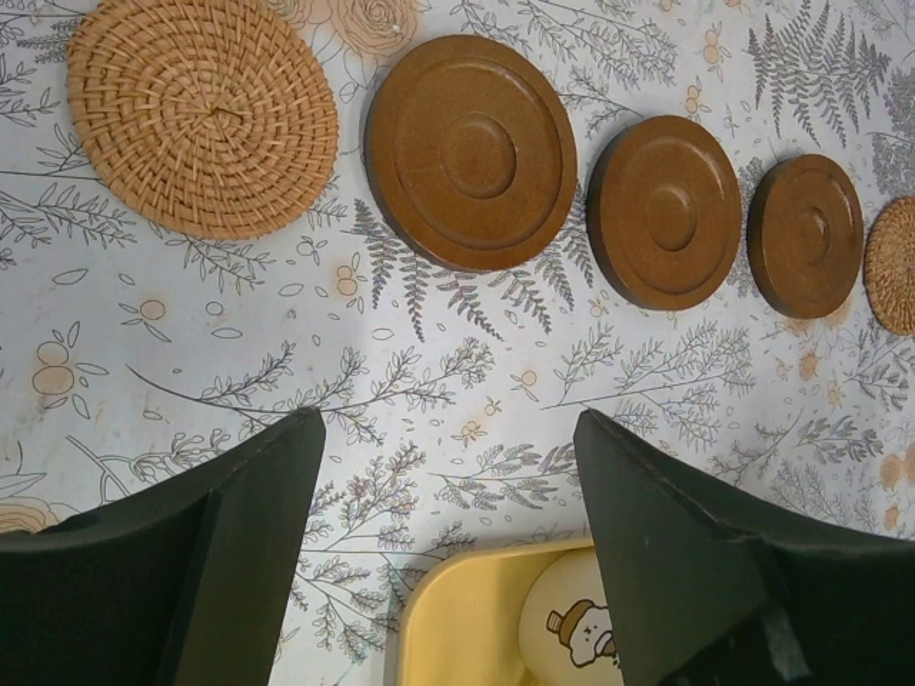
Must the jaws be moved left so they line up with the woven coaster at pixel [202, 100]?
yes
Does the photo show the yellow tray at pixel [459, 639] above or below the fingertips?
The yellow tray at pixel [459, 639] appears below the fingertips in the photo.
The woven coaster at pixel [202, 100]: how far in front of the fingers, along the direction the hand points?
Estimated 13.0 cm.
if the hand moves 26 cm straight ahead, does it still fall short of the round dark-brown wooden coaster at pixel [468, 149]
no
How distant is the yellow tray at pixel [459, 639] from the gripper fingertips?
About 18.3 cm straight-line.
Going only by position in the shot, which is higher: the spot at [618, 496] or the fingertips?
In the shot, the fingertips appear higher than the spot at [618, 496].
